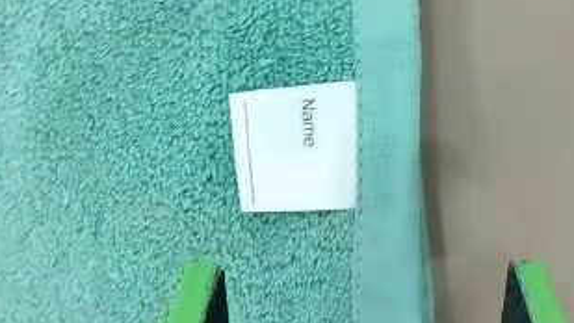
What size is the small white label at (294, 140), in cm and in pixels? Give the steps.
Actual span ≈ 3.3 cm
Opposite edges: (292, 87), (297, 210)
Apparent span = √((297 - 292)² + (210 - 87)²) = 123 px
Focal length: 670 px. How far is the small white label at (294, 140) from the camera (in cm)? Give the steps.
Depth = focal length · actual span / apparent span = 670 · 3.3 / 123 = 18.0 cm
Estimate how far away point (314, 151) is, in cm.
17.7
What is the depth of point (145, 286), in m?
0.197
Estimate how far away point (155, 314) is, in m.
0.197
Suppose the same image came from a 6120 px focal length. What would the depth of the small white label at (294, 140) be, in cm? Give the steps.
Depth = focal length · actual span / apparent span = 6120 · 3.3 / 123 = 164.2 cm
